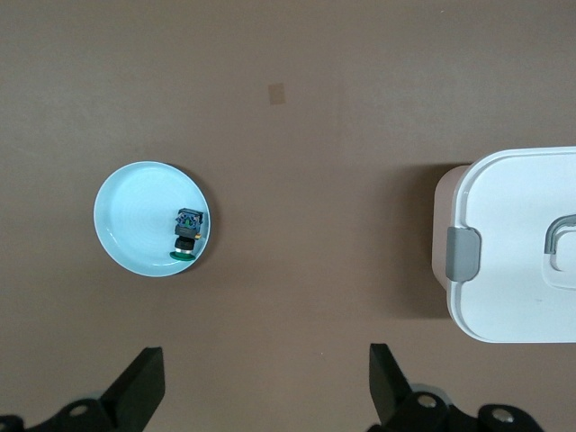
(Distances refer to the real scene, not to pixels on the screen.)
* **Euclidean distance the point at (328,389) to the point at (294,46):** 0.571 meters
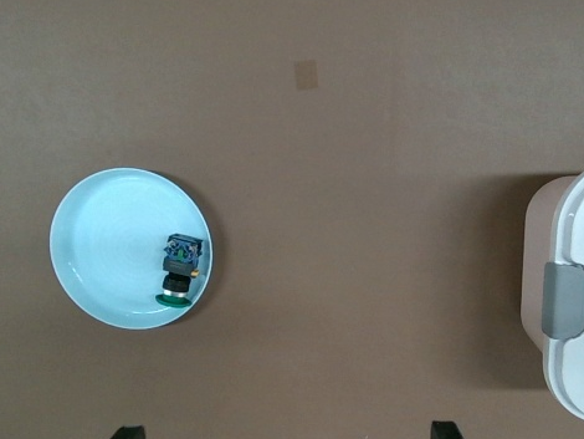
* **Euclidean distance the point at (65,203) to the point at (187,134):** 0.159 meters
